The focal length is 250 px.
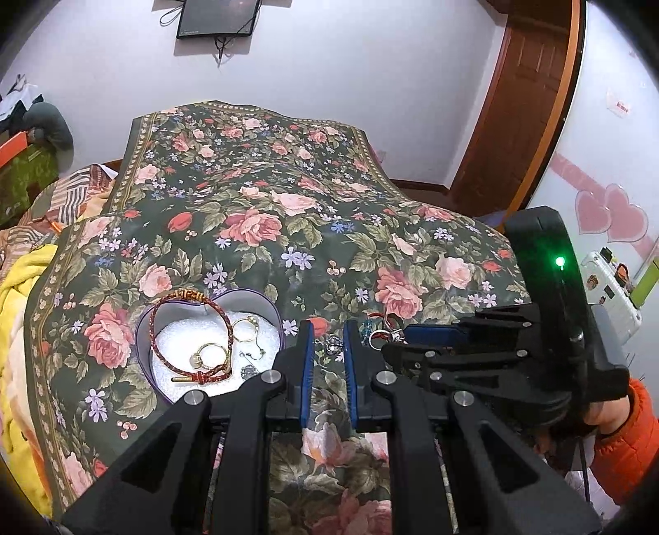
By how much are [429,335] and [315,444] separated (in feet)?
0.402

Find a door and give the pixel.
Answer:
(523, 103)

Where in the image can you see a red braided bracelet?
(159, 350)

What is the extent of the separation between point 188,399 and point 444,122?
2.266m

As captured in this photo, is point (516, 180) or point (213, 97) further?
point (516, 180)

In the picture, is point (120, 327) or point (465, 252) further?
point (465, 252)

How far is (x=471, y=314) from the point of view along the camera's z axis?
0.694 ft

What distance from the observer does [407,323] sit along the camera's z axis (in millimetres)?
226

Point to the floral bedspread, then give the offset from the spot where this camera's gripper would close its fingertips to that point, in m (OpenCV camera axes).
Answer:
(268, 231), offset (-0.059, -0.068, 0.105)

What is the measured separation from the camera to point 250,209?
0.843ft

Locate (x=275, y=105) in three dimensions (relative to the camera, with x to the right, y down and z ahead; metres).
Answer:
(-0.319, -0.928, 1.238)

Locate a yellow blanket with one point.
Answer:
(17, 296)

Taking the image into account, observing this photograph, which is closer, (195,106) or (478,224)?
(478,224)

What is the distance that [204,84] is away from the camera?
97.6cm

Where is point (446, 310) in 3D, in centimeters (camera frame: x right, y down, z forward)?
(11.1, 4.3, 22.4)

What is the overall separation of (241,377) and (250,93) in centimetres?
148.4

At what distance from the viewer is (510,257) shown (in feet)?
0.863

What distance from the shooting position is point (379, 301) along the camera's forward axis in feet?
0.766

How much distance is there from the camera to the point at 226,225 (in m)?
0.229

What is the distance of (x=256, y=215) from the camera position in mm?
251

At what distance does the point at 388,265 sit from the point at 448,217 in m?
0.145

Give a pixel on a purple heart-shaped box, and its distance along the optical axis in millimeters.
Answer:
(145, 329), 129 millimeters
